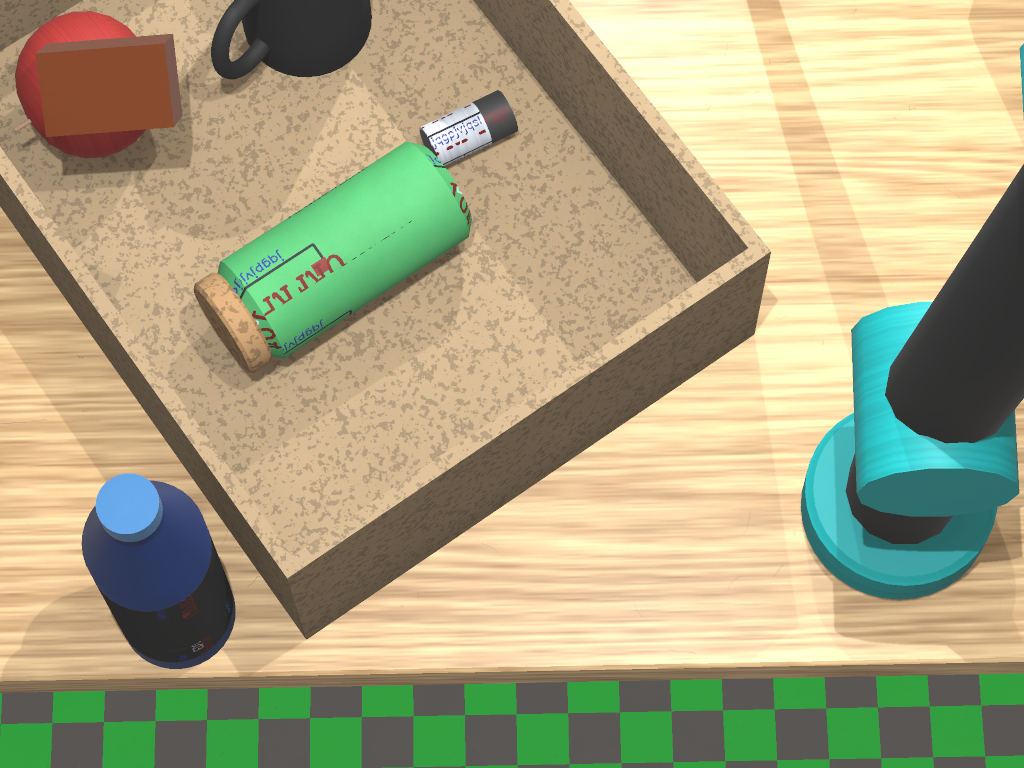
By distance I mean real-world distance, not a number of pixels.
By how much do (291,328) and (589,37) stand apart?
222 mm

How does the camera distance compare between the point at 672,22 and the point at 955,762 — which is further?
the point at 955,762

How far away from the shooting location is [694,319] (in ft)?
4.774

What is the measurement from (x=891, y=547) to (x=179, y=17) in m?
0.514

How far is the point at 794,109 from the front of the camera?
1.600 metres

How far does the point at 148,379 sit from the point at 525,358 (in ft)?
0.755

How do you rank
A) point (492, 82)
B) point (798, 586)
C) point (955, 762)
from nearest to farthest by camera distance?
1. point (798, 586)
2. point (492, 82)
3. point (955, 762)

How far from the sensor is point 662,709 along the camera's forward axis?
225.7 centimetres

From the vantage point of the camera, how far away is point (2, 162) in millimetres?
1462

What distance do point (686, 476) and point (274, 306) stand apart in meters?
0.242

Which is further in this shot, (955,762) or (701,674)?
(955,762)

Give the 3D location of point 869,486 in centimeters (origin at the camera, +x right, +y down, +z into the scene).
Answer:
(17.1, 4.9, 134.1)

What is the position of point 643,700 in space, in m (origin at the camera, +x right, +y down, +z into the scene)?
(0.106, 0.256, 2.260)

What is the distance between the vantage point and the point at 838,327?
1554 millimetres

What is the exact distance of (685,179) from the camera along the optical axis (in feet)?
4.812

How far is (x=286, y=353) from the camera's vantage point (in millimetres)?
1516

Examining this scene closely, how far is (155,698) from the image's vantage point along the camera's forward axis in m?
2.264
